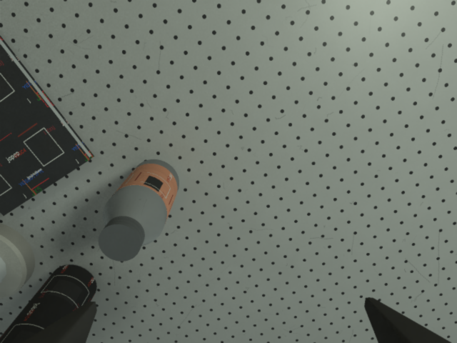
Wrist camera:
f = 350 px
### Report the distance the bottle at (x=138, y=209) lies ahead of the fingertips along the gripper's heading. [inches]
5.1 inches.

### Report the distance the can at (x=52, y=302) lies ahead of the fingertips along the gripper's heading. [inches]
6.4 inches.

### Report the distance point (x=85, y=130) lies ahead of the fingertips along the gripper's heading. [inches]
9.1 inches.

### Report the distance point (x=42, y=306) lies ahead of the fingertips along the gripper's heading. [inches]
6.1 inches.

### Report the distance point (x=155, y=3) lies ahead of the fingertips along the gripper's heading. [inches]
9.1 inches.

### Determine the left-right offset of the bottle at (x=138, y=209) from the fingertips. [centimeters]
6.8 centimeters left.

